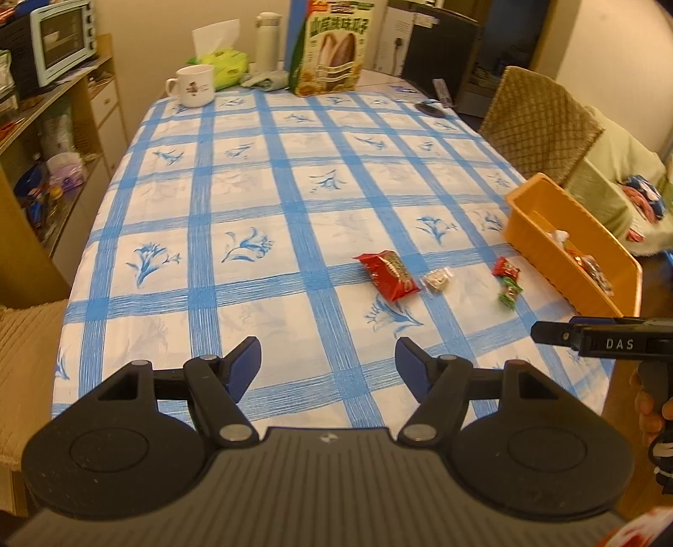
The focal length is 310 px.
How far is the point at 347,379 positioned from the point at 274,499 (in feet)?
0.727

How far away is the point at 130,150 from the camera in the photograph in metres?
0.445

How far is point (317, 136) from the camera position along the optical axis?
0.518 metres

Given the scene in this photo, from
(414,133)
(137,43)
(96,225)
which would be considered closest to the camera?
(96,225)

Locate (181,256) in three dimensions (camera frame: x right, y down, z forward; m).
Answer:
(-0.159, -0.010, 0.314)

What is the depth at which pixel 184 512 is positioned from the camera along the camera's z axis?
0.116ft

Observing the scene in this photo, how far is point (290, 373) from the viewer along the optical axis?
251mm

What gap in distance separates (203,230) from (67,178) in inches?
34.39

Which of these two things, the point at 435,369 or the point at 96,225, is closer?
the point at 435,369

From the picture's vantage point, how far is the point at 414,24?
86.5 centimetres

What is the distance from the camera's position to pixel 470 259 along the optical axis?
1.218 feet

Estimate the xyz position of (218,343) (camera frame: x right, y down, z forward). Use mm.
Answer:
(-96, 68, 258)

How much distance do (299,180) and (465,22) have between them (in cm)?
109.9

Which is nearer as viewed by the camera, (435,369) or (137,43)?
(435,369)

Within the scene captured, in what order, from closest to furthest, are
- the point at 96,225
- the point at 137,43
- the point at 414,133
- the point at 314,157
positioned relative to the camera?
the point at 96,225
the point at 314,157
the point at 414,133
the point at 137,43

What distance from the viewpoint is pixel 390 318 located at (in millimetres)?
299

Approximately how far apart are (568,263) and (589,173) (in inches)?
70.98

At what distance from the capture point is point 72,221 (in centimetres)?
75.0

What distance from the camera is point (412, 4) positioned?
2.707 ft

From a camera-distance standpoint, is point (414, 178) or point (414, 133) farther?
point (414, 133)

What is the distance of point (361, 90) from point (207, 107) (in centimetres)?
40.1

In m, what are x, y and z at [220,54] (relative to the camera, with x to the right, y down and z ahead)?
(-0.265, -0.520, 0.609)
